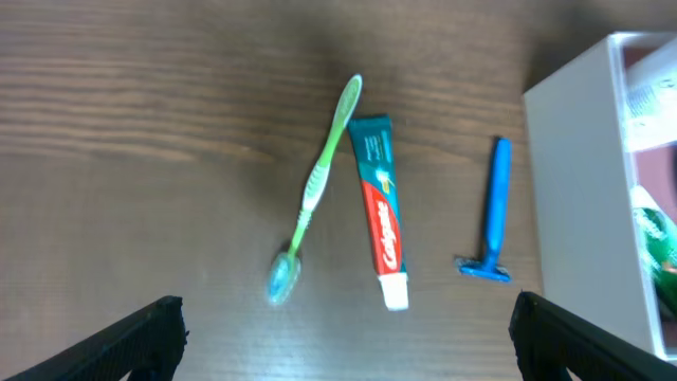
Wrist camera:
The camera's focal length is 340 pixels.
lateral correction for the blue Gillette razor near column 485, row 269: right by 11 centimetres
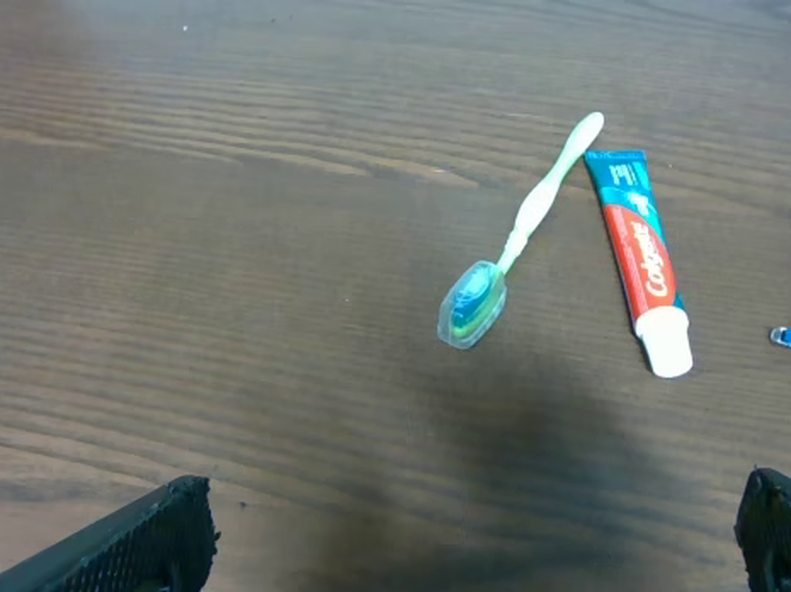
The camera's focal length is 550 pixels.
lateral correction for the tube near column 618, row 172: right by 8 centimetres
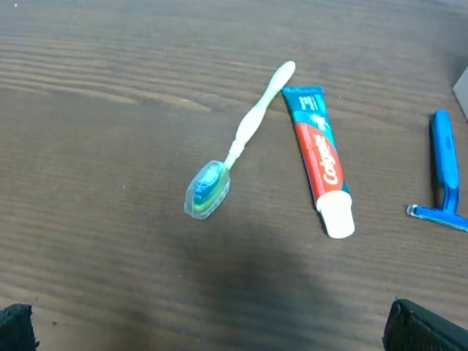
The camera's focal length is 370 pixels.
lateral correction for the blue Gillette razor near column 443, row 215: right by 15 centimetres
